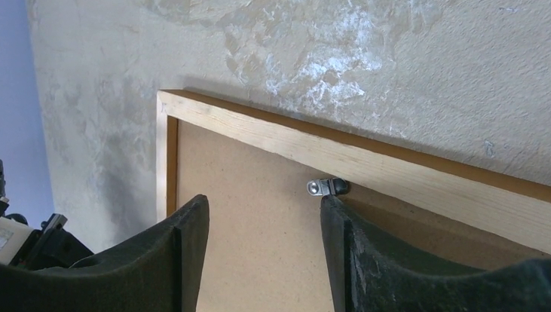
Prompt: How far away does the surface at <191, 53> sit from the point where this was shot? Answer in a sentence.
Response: By my estimate, the surface at <191, 53> is 22.5 cm from the camera.

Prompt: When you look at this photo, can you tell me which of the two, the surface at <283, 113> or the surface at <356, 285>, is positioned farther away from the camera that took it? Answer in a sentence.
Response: When the surface at <283, 113> and the surface at <356, 285> are compared by camera distance, the farther is the surface at <283, 113>.

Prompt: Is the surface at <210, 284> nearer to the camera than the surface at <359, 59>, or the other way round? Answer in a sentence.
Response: Out of the surface at <359, 59> and the surface at <210, 284>, closest to the camera is the surface at <359, 59>.

